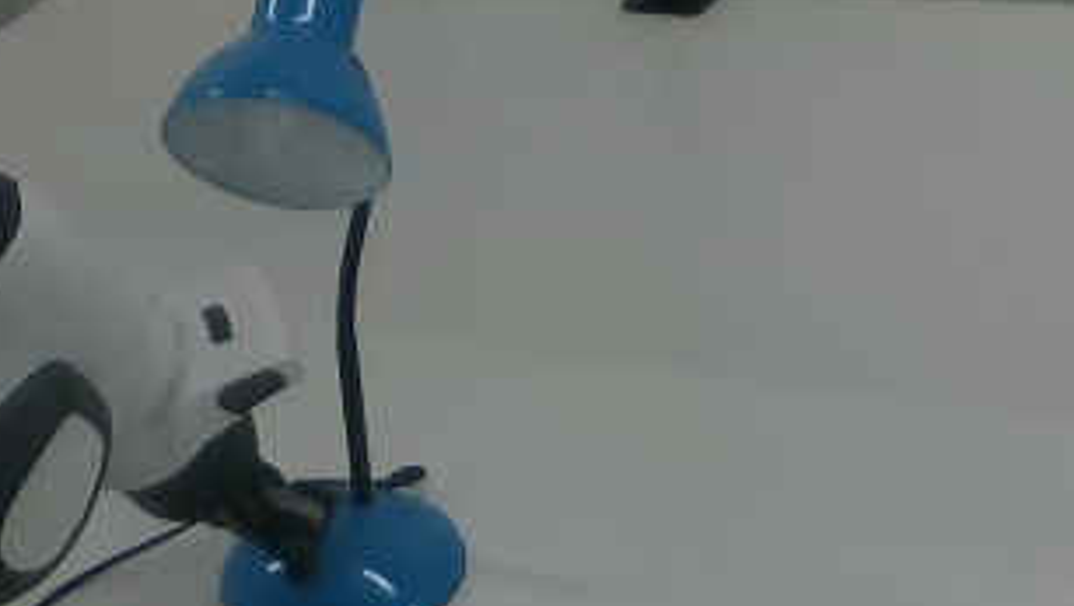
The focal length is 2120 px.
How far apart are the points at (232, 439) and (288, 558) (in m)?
0.139
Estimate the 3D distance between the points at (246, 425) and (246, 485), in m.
0.030
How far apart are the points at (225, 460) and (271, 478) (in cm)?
4.4
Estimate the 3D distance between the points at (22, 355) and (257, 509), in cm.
21.7
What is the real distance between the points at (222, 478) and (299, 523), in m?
0.065
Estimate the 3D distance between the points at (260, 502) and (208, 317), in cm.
11.5
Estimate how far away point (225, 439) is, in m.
1.018
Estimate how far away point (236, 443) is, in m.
1.027
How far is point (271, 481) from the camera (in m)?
1.060
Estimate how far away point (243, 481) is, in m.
1.039
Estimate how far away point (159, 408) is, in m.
0.956
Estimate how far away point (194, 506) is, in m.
1.030
